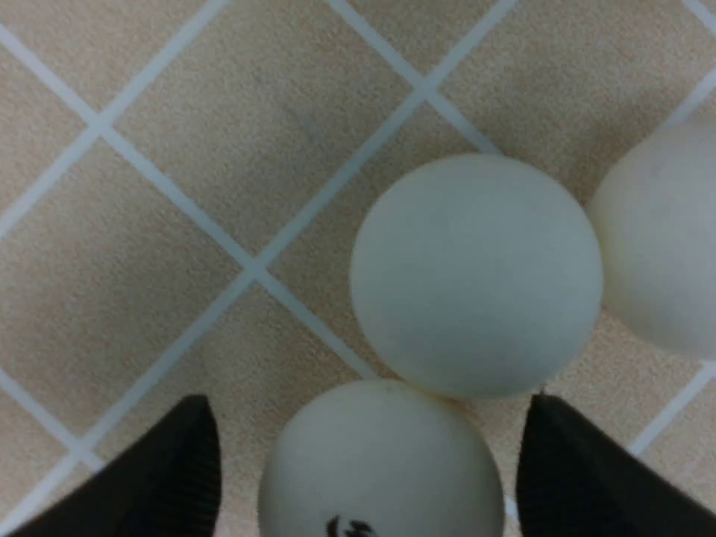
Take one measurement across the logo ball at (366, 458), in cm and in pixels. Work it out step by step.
True size: about 3.4 cm
Edges: (268, 458), (493, 458)
Size in the image = 493 - 268 = 225 px
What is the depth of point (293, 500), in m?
0.094
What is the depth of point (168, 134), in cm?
12.6
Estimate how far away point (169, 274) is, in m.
0.126
